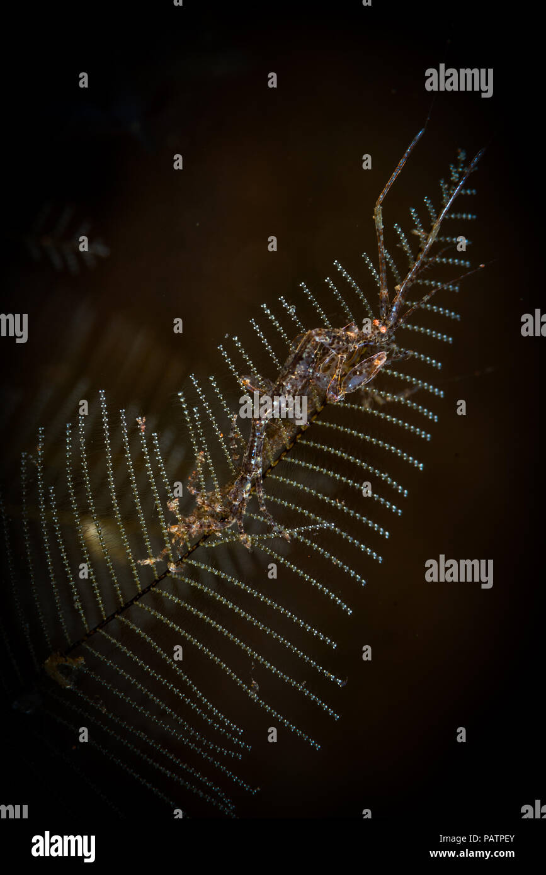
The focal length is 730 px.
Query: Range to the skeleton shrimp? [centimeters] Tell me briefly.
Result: Along the camera's viewing axis, the skeleton shrimp is 3.9 centimetres out.
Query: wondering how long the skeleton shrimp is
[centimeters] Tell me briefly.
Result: The longest side of the skeleton shrimp is approximately 2.8 centimetres.
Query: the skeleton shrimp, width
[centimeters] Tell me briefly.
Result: To grasp the skeleton shrimp, the gripper must open about 0.4 centimetres.
